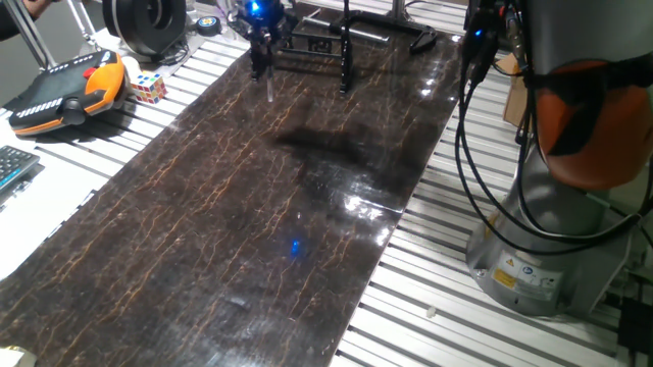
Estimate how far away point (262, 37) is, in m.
0.901
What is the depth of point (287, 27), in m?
0.862
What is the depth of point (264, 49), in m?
0.921
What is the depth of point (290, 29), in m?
0.862
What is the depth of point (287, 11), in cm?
84.0
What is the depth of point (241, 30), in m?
0.866
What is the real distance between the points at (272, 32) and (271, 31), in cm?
0.3
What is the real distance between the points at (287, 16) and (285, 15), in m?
0.004
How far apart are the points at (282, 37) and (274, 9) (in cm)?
8.6
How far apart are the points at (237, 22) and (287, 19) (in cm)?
9.2
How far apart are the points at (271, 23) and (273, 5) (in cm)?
5.1
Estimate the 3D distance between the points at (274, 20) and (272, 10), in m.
0.046
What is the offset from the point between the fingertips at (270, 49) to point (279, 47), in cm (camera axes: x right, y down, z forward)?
1.8, 0.1, -1.6
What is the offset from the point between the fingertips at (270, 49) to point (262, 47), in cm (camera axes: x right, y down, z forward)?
-1.3, 0.3, -2.3
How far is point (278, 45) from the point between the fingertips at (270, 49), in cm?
2.8
